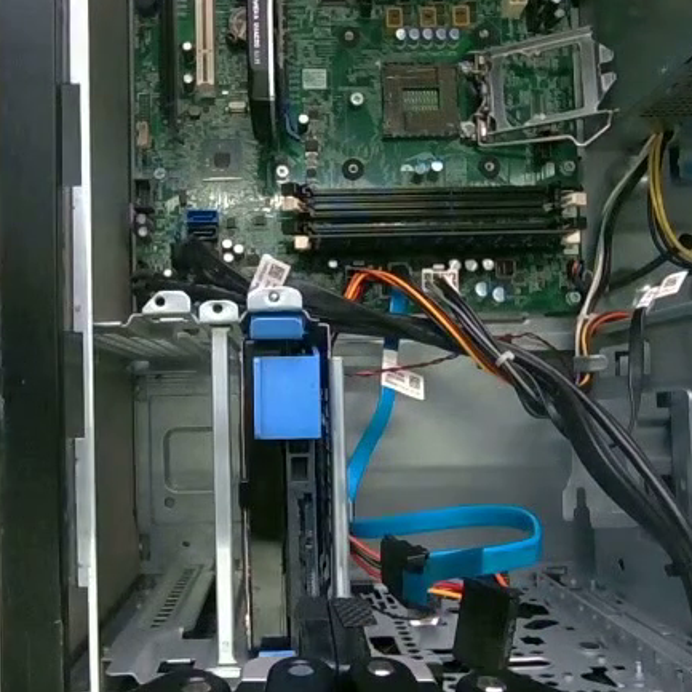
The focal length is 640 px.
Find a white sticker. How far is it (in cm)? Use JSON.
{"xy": [272, 272], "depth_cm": 27.0}
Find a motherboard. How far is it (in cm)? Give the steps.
Location: (315, 128)
Endpoints: (135, 153), (577, 153)
Size in pixels = 577 − 135 = 442 px
Physical size ≈ 24.3 cm
Distance from the camera = focal length × physical size ÷ size in pixels = 640 × 24.3 ÷ 442 = 35.2 cm
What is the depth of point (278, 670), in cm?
12.2
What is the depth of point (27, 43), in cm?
18.7
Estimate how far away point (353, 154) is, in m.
0.346
